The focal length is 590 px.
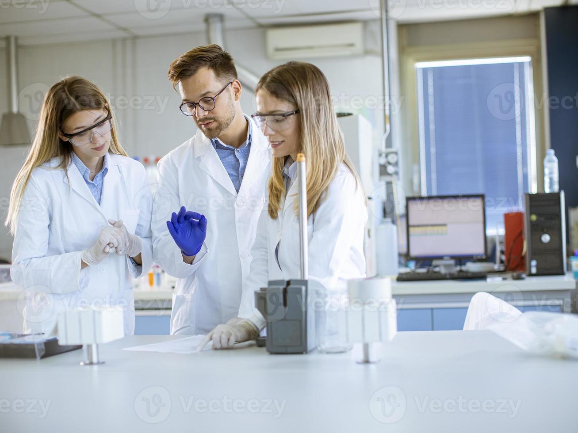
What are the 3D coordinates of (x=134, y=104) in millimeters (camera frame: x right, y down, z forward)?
(-1461, -1059, 5558)

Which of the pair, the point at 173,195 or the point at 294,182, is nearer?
the point at 294,182

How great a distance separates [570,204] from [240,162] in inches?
147

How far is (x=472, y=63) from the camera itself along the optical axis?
17.3 feet

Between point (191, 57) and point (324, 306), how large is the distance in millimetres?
1089

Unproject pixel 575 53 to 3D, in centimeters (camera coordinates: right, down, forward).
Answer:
(238, -135, 481)

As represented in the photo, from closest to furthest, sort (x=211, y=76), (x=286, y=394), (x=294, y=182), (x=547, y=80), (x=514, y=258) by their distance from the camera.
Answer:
(x=286, y=394), (x=294, y=182), (x=211, y=76), (x=514, y=258), (x=547, y=80)

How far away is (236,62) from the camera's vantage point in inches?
208

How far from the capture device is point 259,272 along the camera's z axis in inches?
64.4

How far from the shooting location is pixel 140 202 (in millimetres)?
1997

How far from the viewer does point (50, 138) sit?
1.82 m

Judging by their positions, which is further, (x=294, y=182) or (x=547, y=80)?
(x=547, y=80)

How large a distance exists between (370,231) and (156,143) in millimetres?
2857

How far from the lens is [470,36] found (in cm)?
518

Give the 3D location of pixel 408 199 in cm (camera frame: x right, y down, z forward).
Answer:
(73, -10, 355)

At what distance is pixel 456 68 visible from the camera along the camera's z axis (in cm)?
530

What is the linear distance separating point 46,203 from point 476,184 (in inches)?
169

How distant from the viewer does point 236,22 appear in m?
5.21

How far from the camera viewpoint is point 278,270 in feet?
5.11

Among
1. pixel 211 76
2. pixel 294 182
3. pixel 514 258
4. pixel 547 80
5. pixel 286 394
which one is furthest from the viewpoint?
pixel 547 80

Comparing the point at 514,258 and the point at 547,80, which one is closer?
the point at 514,258

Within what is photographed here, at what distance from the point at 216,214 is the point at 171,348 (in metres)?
0.79

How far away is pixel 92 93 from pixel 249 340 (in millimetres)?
985
